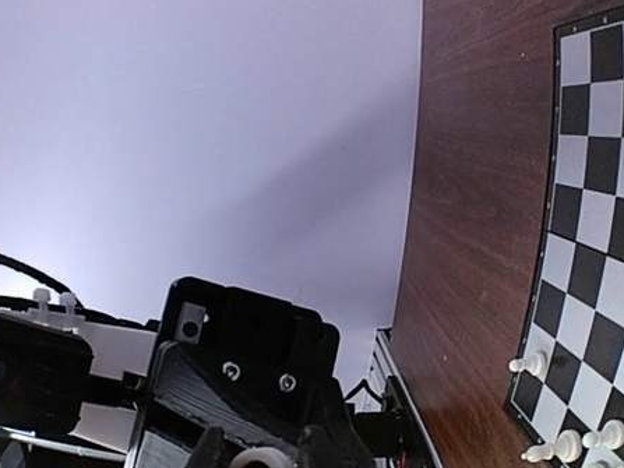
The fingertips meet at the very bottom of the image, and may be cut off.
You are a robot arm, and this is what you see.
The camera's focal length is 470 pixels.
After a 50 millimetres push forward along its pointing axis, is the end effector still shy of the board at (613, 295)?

yes

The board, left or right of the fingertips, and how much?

right: 189 millimetres

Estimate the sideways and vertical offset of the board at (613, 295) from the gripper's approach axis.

right: 189 millimetres, down: 42 millimetres

